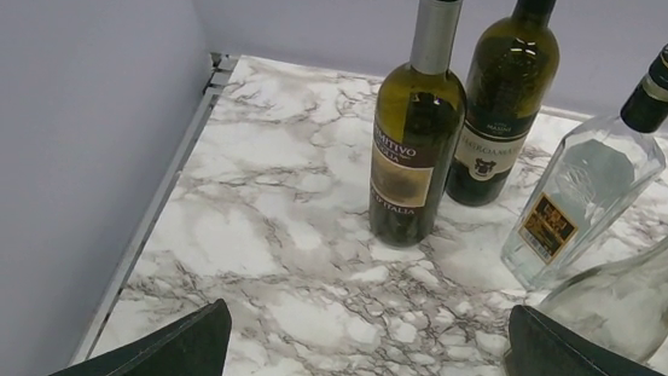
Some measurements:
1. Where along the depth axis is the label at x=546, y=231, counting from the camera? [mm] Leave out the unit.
433
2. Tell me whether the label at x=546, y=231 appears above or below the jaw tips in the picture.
above
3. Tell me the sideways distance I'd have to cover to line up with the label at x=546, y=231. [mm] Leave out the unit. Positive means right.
+150
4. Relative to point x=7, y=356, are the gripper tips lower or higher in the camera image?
higher
